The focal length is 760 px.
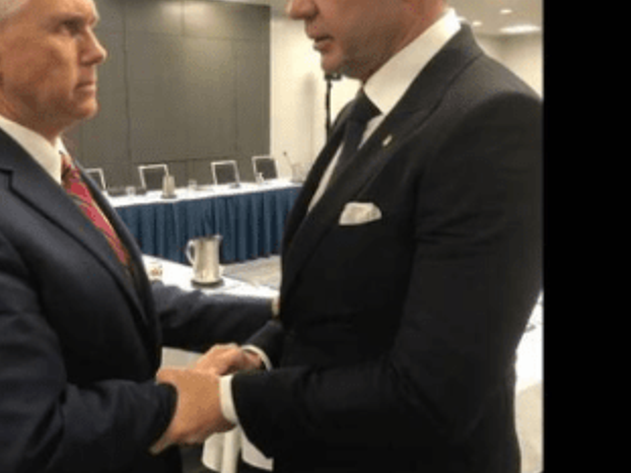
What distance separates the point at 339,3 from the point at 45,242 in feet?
1.70

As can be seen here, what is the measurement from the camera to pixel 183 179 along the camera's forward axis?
37.6 ft

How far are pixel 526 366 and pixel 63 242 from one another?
1849mm

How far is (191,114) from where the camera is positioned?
11.4 metres

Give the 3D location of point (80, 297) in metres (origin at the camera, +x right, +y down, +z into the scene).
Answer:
(-0.32, 0.08, 1.03)

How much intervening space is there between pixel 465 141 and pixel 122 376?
1.93 feet

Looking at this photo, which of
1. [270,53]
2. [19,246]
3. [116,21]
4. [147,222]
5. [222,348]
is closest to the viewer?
[19,246]

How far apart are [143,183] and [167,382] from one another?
7.45m

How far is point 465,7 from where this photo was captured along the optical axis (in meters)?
13.0

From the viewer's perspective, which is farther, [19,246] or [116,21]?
[116,21]

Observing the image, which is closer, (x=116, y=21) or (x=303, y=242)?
(x=303, y=242)

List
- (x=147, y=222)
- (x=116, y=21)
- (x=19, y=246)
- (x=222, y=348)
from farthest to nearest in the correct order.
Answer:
(x=116, y=21) → (x=147, y=222) → (x=222, y=348) → (x=19, y=246)

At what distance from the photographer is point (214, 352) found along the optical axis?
1255mm

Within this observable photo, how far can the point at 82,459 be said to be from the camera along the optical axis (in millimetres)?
963

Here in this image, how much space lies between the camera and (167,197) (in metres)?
7.68

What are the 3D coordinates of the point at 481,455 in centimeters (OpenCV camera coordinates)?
(23, 31, 112)

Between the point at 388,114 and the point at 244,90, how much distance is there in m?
11.5

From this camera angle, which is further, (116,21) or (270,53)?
(270,53)

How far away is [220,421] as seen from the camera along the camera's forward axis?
1.10 m

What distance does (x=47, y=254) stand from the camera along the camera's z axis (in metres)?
1.00

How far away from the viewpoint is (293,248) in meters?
1.11

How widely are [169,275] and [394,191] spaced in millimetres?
3158

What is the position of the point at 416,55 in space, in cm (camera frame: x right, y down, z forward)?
(14, -25, 111)
